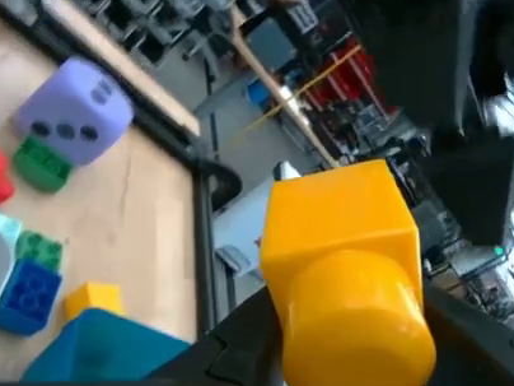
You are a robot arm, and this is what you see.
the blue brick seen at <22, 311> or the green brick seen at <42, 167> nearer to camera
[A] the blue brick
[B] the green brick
A
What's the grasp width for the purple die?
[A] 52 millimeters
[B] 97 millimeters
B
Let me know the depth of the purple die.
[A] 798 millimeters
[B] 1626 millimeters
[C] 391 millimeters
C
